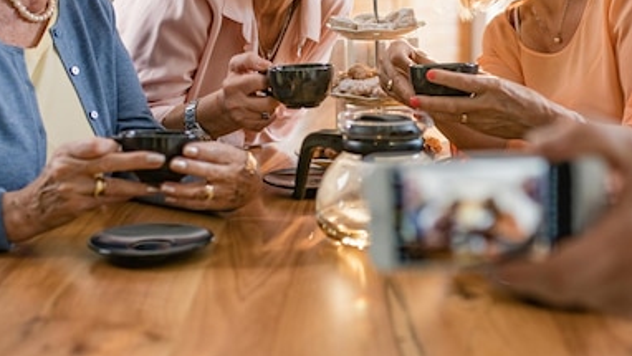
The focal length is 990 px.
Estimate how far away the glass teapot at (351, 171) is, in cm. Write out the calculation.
Edges: (410, 115), (326, 235)
Real span: about 19.3 cm
Span in the image = sqrt((410 - 326)^2 + (235 - 115)^2) = 146 px
Distance from the camera = focal length * real span / span in the image = 990 * 19.3 / 146 = 130.9 cm
